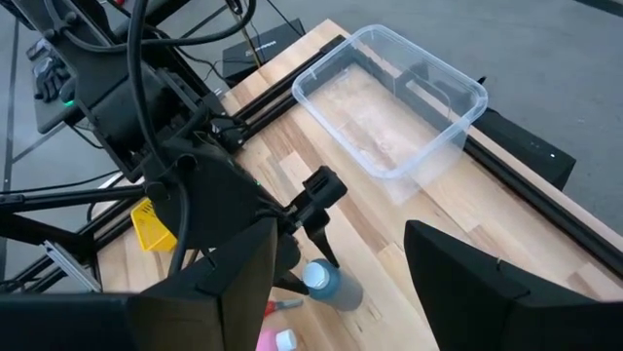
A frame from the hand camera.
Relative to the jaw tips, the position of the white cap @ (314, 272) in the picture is lower.
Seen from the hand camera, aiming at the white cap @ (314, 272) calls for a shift down.
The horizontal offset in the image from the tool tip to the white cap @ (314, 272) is 9mm left.
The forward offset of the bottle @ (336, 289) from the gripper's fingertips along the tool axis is 206mm.
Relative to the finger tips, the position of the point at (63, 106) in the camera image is higher.
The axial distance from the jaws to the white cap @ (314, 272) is 206mm.
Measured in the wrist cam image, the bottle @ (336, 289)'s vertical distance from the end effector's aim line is 197mm down.
